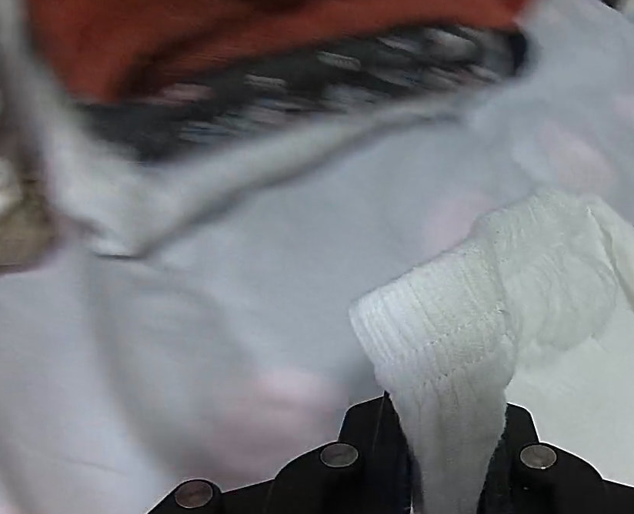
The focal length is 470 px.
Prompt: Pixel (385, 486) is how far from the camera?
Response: 7.6 cm

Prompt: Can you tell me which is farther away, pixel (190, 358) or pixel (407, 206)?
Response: Pixel (407, 206)

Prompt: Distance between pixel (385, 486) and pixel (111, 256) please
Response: 17.4 cm

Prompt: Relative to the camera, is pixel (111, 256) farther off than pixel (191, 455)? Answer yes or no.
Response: Yes

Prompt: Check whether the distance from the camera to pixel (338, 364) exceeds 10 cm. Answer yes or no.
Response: Yes

